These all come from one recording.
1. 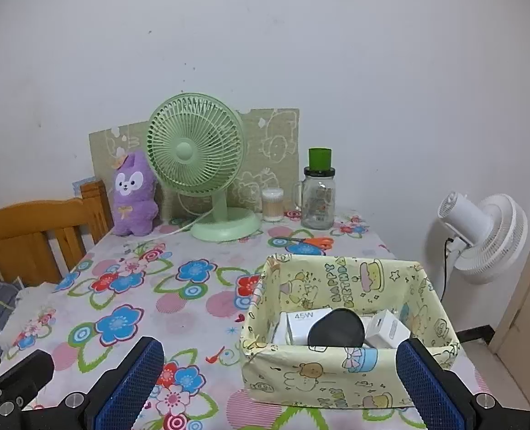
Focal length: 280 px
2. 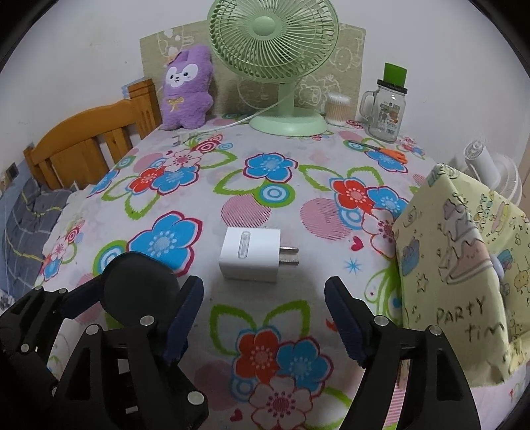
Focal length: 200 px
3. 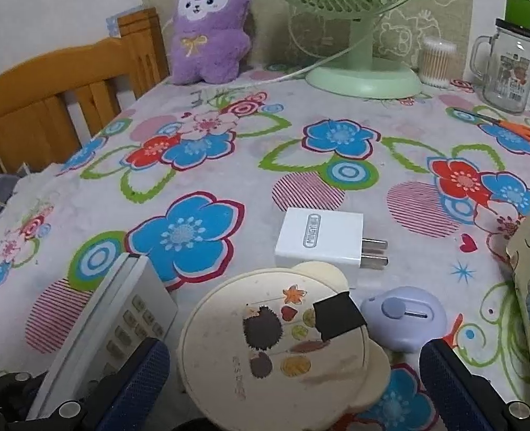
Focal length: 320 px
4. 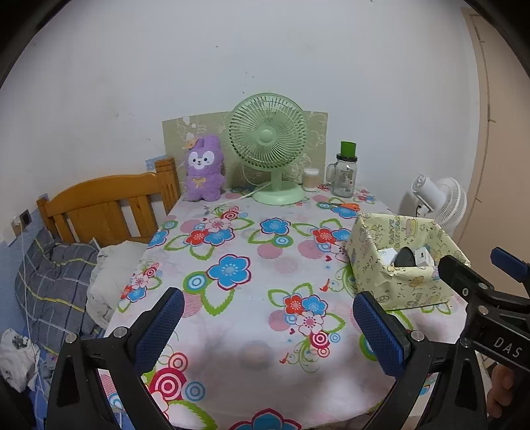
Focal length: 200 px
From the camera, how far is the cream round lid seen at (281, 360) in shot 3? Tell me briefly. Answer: Roughly 10.8 centimetres from the viewpoint.
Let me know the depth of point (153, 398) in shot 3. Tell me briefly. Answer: The camera is 9.1 centimetres from point (153, 398) in shot 3.
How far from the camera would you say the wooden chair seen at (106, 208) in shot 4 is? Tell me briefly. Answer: That's 68.6 centimetres.
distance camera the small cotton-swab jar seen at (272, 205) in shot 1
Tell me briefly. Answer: Roughly 70.6 centimetres.
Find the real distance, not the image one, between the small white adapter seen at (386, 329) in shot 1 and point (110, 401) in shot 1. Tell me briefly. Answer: approx 28.2 centimetres
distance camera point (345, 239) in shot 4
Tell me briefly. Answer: Approximately 44.7 centimetres.
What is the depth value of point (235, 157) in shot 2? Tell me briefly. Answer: Its depth is about 30.6 centimetres.
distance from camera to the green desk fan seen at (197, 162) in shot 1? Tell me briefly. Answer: I'd estimate 52.1 centimetres.
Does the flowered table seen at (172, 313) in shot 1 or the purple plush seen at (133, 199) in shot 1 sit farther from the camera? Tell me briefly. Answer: The purple plush is more distant.
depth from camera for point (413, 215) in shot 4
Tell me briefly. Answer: About 89.4 centimetres from the camera.
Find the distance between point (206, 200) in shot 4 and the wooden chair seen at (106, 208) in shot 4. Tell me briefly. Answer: Looks like 50.5 centimetres.
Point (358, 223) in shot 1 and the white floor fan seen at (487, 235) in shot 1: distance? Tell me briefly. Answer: 38.6 centimetres or so.
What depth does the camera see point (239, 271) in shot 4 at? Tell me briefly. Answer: I'd say 37.4 centimetres.
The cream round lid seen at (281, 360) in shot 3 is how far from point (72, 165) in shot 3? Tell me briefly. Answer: Roughly 34.7 centimetres in a straight line.
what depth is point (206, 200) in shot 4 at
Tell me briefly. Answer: Depth: 65.0 centimetres.
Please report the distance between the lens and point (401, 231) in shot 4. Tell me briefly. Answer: Roughly 34.9 centimetres from the viewpoint.
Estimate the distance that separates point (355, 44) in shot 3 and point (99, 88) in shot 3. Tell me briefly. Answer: It's about 52.1 centimetres.
